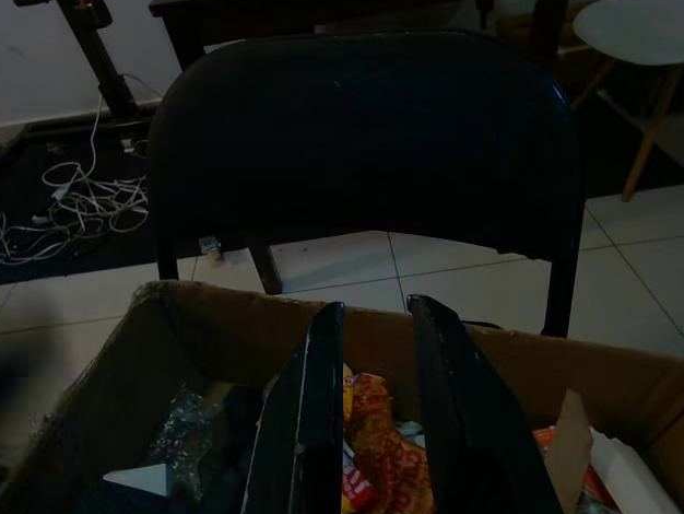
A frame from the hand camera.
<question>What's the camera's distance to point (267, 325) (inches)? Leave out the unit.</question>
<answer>16.5</answer>
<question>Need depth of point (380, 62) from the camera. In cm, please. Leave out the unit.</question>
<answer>38.8</answer>
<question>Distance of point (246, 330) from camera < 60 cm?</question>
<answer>yes</answer>
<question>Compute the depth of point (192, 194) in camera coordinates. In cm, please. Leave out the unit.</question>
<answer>46.0</answer>
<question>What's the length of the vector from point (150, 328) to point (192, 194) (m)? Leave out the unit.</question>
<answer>0.138</answer>
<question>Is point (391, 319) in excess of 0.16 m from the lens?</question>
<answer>yes</answer>
